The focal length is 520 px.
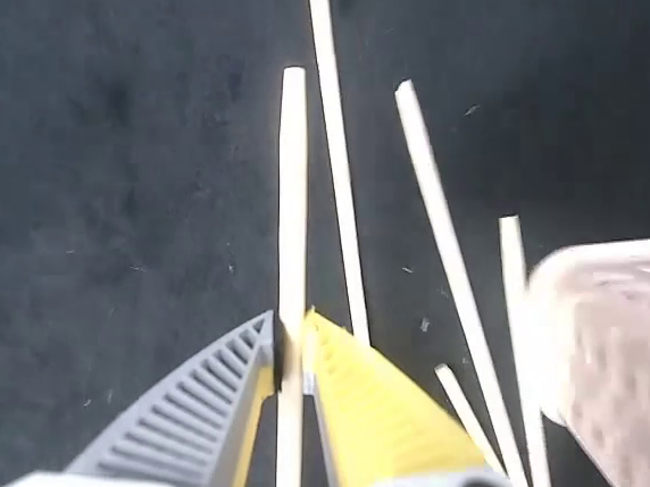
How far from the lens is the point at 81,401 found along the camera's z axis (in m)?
0.21

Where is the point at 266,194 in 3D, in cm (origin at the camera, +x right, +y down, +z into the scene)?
(-2.2, -1.8, 18.9)

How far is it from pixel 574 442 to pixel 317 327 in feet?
0.45

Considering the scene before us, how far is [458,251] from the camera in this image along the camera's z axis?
19.1cm

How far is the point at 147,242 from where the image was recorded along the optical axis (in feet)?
0.64

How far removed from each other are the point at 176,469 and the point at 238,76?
0.14 meters

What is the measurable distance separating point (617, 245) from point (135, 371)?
0.19 metres

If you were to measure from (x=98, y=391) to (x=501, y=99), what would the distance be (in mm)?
191

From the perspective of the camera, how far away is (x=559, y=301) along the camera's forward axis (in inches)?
7.28

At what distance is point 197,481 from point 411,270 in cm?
12.9

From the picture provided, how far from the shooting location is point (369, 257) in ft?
0.63

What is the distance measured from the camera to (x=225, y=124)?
184 millimetres

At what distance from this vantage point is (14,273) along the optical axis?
0.20 metres

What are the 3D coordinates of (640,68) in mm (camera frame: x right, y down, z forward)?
(105, -58, 176)

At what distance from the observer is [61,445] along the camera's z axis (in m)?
0.22

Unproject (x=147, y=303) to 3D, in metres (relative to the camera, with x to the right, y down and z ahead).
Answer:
(-0.070, 0.024, 0.200)

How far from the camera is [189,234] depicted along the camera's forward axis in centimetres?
19.4

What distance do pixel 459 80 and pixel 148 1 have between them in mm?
108
